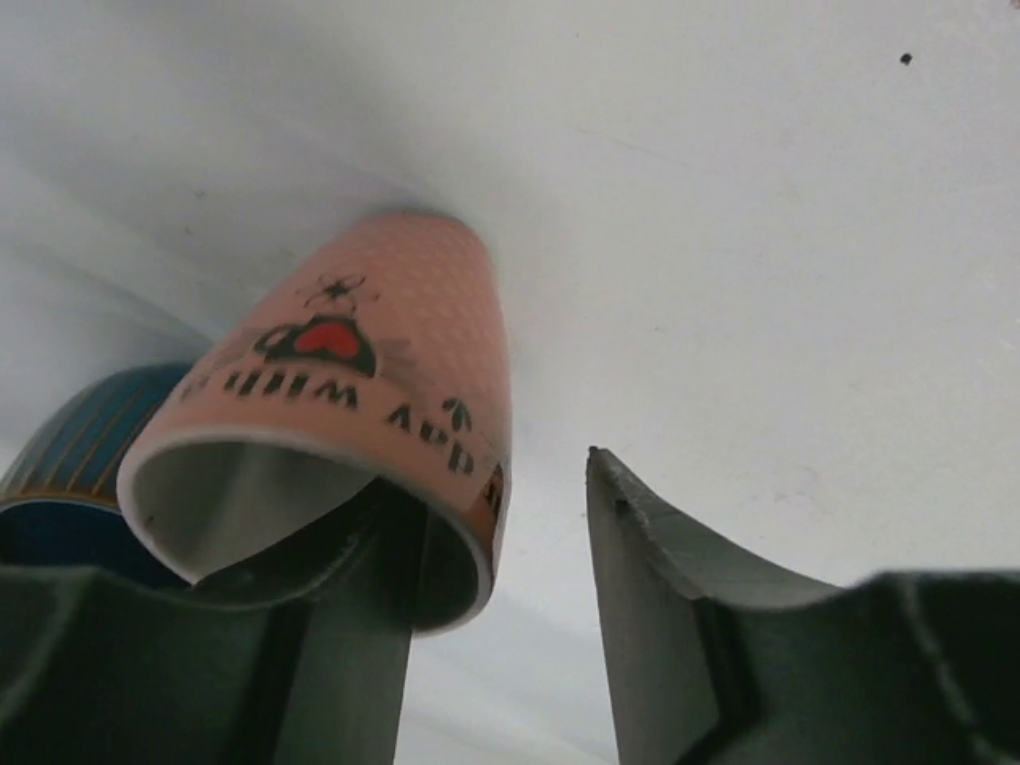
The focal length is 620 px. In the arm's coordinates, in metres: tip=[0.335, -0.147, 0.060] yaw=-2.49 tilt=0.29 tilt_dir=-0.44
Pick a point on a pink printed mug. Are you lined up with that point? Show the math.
Pink printed mug: at (368, 351)
Spot straight below the gripper: (507, 461)
Gap right in the image: about -0.017 m
Gap up in the image: about 0.048 m
Image right, in the arm's axes = (cos(yaw), sin(yaw)) = (cos(-2.49), sin(-2.49)) = (-0.795, -0.606)
Image up, in the arm's axes = (-sin(yaw), cos(yaw)) = (0.606, -0.795)
Move = gap right * image right + gap up * image up = -0.017 * (-0.795, -0.606) + 0.048 * (0.606, -0.795) = (0.043, -0.028) m
Goal = tip + move = (0.335, -0.147) + (0.043, -0.028) = (0.378, -0.175) m
Distance to move = sqrt(0.043^2 + (-0.028)^2) = 0.051 m
Lined up (within 0.02 m)? 0.051 >= 0.02, so no
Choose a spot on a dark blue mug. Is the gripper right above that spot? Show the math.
Dark blue mug: at (80, 447)
Spot straight below the gripper: (507, 461)
Gap right in the image: about -0.115 m
Gap up in the image: about -0.007 m (as if seen from straight overhead; perspective puts the point's pixel above the landing spot)
Image right, in the arm's axes = (cos(yaw), sin(yaw)) = (cos(-2.49), sin(-2.49)) = (-0.795, -0.606)
Image up, in the arm's axes = (-sin(yaw), cos(yaw)) = (0.606, -0.795)
Move = gap right * image right + gap up * image up = -0.115 * (-0.795, -0.606) + (-0.007) * (0.606, -0.795) = (0.087, 0.075) m
Goal = tip + move = (0.335, -0.147) + (0.087, 0.075) = (0.422, -0.072) m
Distance to move = sqrt(0.087^2 + 0.075^2) = 0.115 m
Lined up (within 0.02 m)? 0.115 >= 0.02, so no
